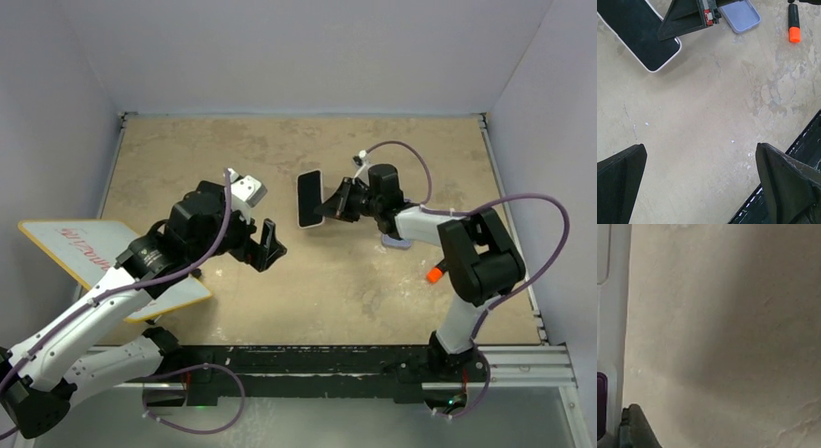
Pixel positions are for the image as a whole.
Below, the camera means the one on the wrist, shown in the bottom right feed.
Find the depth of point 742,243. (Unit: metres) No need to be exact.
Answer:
around 0.20 metres
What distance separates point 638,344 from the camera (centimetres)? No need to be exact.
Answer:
around 23 centimetres
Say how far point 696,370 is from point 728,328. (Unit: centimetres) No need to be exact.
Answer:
around 2 centimetres
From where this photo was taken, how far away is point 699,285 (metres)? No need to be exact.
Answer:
around 0.21 metres
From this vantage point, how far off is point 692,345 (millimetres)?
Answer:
around 214 millimetres
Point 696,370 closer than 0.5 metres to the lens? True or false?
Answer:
true
